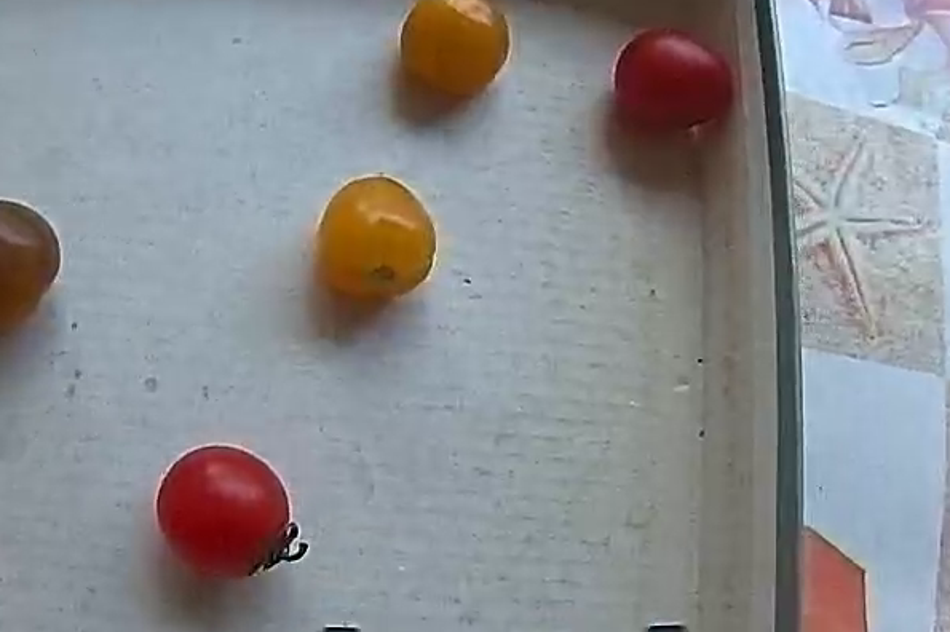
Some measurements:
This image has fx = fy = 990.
Prompt: Suppose a robot drags the white tray seen at x=117, y=7 a little to the right. Relative to the image, is that toward the centre or away from the centre?
Response: toward the centre

Prompt: Sweeping your gaze down the frame from its upper edge, which would you notice first, the yellow tomato seen at x=376, y=230 or the red cherry tomato seen at x=668, y=86?
Response: the red cherry tomato

